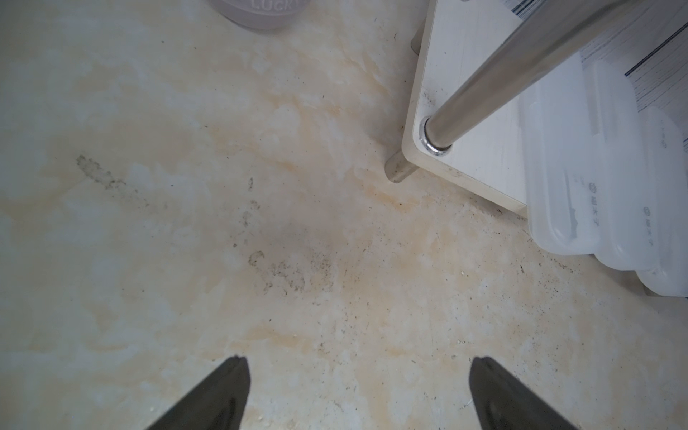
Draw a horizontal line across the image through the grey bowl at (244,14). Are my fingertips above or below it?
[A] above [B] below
[B] below
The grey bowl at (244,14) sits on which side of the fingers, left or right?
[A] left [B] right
[A] left
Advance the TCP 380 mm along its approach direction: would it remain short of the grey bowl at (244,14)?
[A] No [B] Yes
[A] No
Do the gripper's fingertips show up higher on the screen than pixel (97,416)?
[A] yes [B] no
[A] yes
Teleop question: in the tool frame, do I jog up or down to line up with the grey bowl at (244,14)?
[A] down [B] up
[B] up
